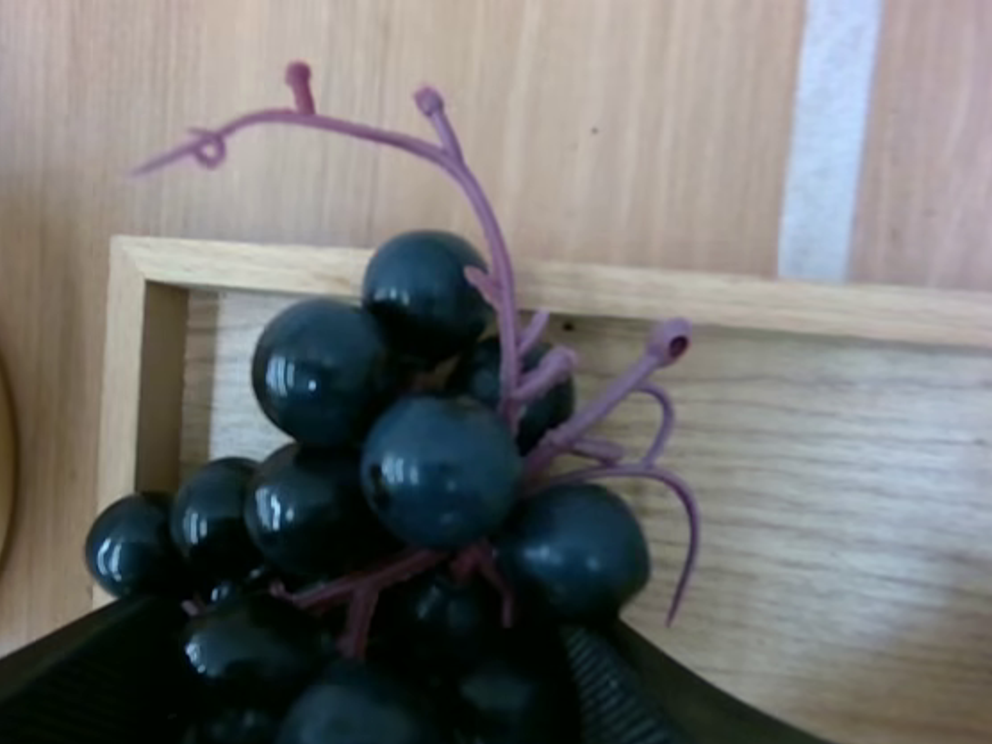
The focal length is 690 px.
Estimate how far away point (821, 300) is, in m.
0.101
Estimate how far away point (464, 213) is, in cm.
13.6
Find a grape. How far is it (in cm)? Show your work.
Pixel: (402, 518)
Edge pixels: (362, 463), (519, 483)
Span in the image = √((519 - 362)² + (483 - 463)²) = 158 px
True span ≈ 2.0 cm
Distance = focal length × true span / span in the image = 690 × 2.0 / 158 = 8.7 cm
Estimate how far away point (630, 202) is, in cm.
12.8
